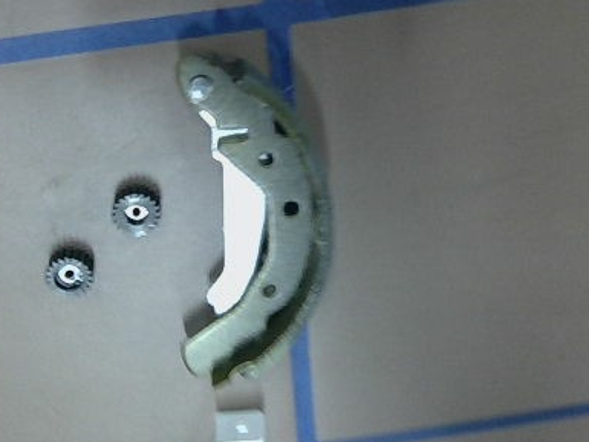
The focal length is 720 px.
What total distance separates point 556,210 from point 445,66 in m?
0.10

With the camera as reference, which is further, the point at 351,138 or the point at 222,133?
the point at 351,138

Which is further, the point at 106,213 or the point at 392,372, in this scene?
the point at 392,372

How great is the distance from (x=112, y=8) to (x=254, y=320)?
152 mm

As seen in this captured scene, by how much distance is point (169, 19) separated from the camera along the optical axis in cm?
28.3

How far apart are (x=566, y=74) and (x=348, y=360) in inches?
6.85

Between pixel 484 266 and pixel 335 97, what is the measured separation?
0.12 meters

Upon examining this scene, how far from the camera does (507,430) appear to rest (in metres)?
0.42

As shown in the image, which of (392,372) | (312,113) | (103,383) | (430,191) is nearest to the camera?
(312,113)

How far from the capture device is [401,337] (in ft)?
1.24

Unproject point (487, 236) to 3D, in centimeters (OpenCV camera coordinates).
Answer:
(9.3, 0.7, 35.5)

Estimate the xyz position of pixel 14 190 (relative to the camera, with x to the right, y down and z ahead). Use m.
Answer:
(-0.122, -0.013, 0.304)

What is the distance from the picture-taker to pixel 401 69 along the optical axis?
1.012ft

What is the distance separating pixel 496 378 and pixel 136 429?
0.647 feet

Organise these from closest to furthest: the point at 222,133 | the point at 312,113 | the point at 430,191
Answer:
1. the point at 222,133
2. the point at 312,113
3. the point at 430,191

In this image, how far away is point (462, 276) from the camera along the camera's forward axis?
1.195ft

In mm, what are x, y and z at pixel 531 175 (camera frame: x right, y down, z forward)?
(109, -21, 342)

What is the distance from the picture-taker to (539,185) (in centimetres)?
34.5

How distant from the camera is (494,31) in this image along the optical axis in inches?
12.07

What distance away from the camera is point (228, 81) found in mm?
284

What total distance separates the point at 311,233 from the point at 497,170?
0.310ft

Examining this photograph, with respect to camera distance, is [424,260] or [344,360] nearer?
[424,260]

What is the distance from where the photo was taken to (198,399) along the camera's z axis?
0.38 metres
